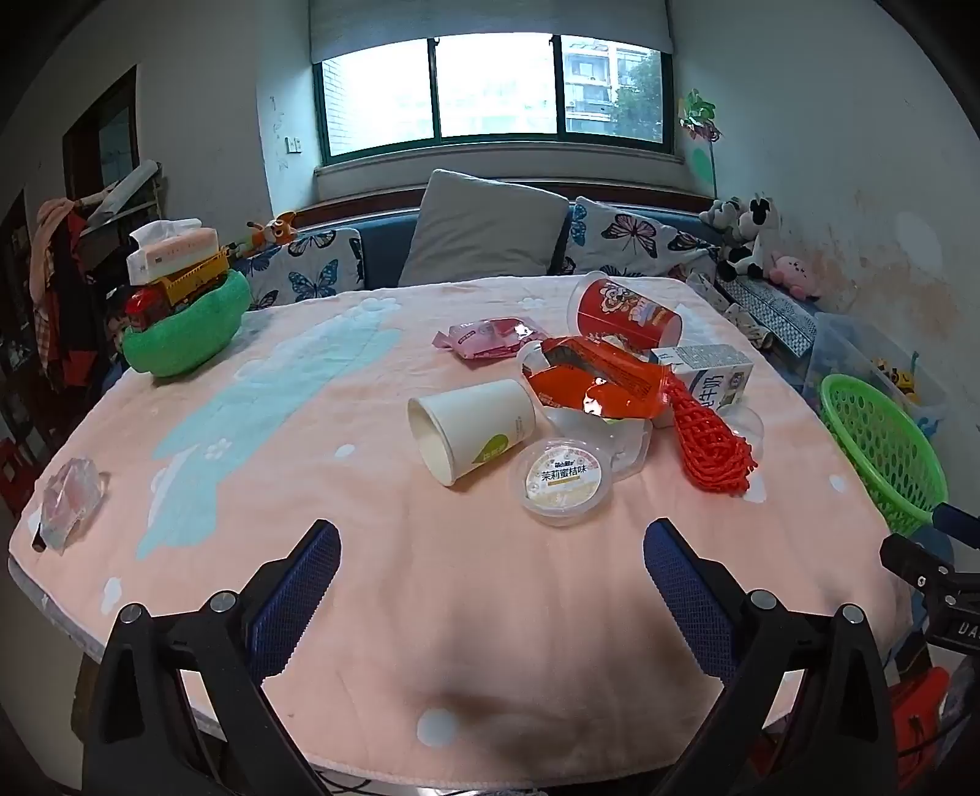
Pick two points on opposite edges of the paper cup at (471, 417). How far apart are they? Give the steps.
Actual size ~ 5.7 cm
Endpoints: (460, 389), (489, 459)
Size in pixels = sqrt((489 - 460)**2 + (459 - 389)**2) = 76 px
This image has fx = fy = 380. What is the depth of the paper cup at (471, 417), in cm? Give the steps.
Depth = focal length * actual size / size in pixels = 380 * 5.7 / 76 = 28.5 cm
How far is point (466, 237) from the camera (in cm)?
115.1
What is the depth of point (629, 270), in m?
1.163
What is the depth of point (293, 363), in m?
0.468
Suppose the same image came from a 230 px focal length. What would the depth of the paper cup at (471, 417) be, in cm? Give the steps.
Depth = focal length * actual size / size in pixels = 230 * 5.7 / 76 = 17.2 cm
